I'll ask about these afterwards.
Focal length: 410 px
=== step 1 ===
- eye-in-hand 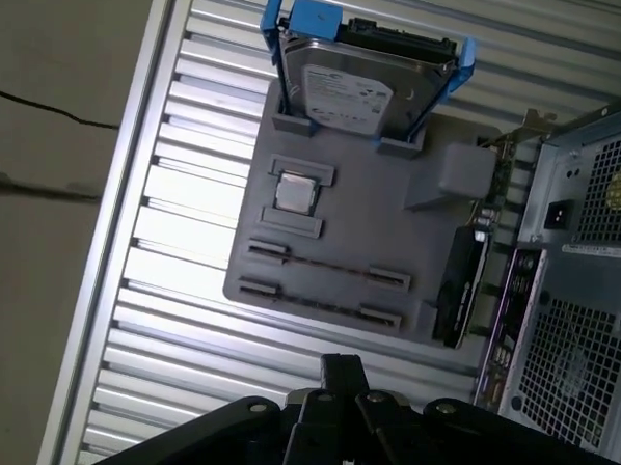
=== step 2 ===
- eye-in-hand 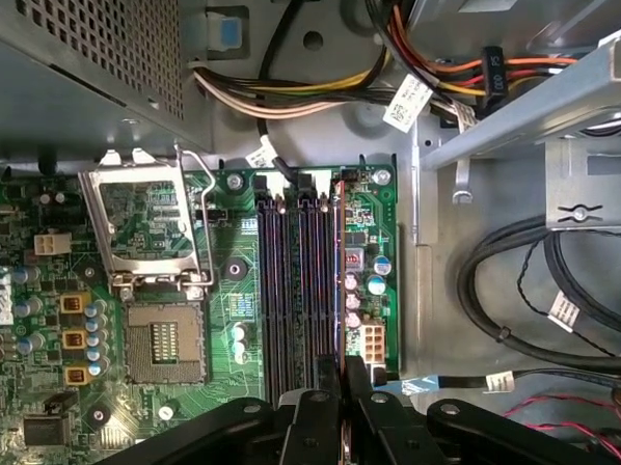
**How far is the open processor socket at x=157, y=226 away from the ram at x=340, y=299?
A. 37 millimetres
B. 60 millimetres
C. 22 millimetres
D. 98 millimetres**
D

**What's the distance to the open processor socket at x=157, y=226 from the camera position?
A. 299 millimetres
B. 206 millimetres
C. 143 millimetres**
B

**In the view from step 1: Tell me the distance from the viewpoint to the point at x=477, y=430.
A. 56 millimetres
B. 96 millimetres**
B

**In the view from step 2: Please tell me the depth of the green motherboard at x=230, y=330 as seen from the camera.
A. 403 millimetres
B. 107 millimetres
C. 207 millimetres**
C

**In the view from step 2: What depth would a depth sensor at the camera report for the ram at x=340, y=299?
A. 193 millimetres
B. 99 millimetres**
A

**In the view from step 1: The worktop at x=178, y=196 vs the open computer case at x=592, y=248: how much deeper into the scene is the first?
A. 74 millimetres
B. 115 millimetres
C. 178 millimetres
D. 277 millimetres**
B

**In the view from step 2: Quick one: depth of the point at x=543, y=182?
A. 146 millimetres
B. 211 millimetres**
B

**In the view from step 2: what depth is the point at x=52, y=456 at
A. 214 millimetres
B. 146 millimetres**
A

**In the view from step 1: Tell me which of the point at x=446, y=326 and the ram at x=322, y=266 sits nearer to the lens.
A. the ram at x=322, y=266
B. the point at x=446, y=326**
B

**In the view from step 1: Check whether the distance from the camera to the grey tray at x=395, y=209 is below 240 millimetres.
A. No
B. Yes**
A

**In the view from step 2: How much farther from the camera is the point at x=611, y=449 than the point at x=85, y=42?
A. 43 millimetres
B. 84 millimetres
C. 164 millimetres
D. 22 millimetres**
B

